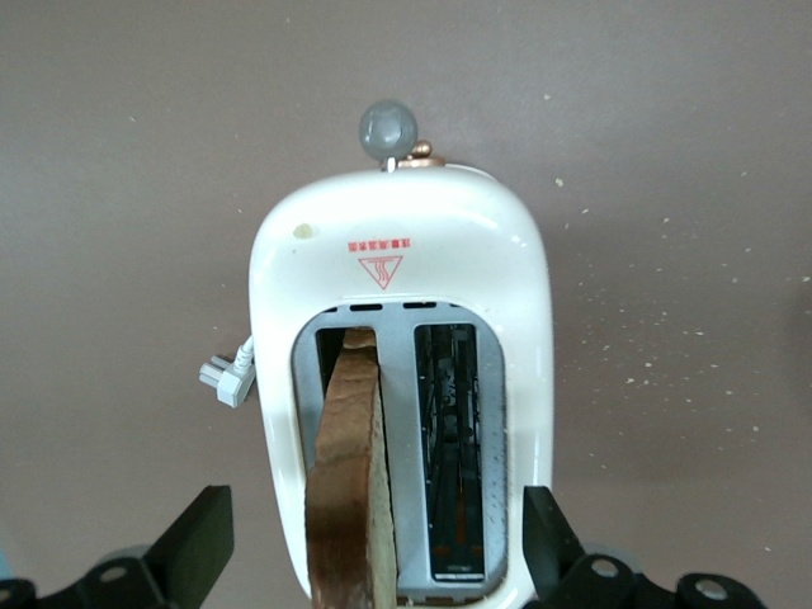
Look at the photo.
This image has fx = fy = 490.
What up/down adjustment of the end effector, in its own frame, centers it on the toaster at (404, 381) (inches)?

It's 1.1 inches up in the gripper's frame.

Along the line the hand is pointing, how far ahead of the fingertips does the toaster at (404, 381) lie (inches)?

About 2.1 inches along the axis.

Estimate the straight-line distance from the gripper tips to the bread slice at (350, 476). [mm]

Estimated at 11 millimeters.

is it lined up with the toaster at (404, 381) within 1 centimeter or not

no

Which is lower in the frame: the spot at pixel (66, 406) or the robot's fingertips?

In the frame, the robot's fingertips appear lower than the spot at pixel (66, 406).

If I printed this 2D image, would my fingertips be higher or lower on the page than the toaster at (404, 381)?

The fingertips are lower in the 2D image.

